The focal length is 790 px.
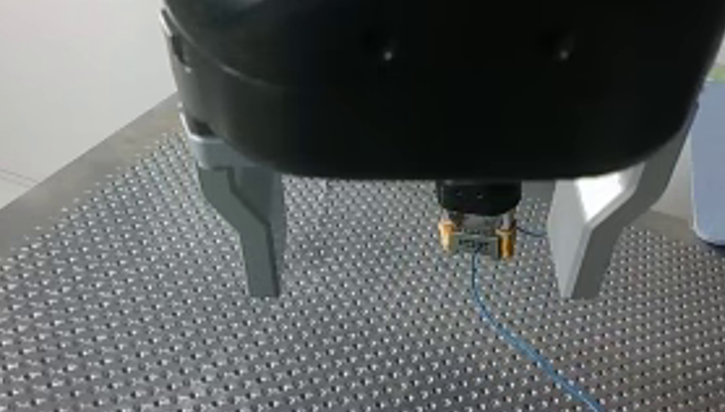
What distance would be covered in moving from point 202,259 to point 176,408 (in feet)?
0.646

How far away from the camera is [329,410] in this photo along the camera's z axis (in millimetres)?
638

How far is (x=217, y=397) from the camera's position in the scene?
0.629 m

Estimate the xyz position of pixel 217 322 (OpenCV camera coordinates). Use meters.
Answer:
(-0.130, 0.104, 0.706)

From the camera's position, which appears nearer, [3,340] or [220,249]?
[3,340]

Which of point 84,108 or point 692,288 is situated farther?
point 84,108

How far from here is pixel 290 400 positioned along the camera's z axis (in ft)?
2.105

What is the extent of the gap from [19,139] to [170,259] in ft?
4.454

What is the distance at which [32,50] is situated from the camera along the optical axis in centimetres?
180.9

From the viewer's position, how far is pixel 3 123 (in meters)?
1.933

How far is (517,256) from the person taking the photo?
2.904 feet

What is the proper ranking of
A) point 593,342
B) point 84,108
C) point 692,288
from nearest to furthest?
1. point 593,342
2. point 692,288
3. point 84,108

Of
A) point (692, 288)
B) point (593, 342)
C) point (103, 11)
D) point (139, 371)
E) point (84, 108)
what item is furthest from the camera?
point (84, 108)

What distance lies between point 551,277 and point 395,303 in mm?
195

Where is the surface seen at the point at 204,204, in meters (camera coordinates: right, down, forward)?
(-0.172, -0.001, 0.866)

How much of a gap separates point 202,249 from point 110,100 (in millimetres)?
1139

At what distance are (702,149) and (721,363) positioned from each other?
1.458ft

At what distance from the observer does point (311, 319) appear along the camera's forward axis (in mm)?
731

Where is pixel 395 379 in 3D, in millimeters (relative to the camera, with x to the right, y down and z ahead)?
(28, 151, 683)

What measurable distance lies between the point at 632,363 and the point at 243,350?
37.3 centimetres

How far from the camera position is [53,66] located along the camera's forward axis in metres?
1.815

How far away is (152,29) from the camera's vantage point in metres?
1.699

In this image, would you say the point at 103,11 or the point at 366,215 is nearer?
the point at 366,215
